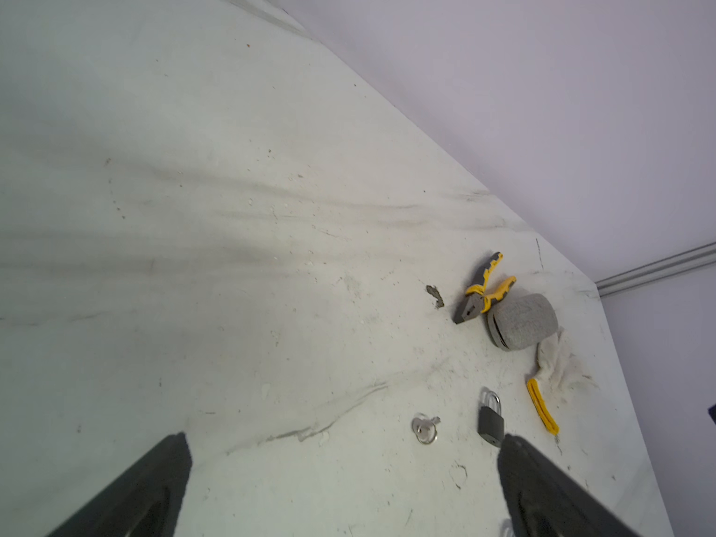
> What's the distance from the claw tips to the grey pouch?
14.8 inches
> If the hand keeps moving straight where it points, how far until the fingertips are level with the padlock seen at (x=491, y=425)?
6.5 inches
> Does the padlock seen at (x=491, y=425) lie on the left-hand or right-hand side of the gripper?
right
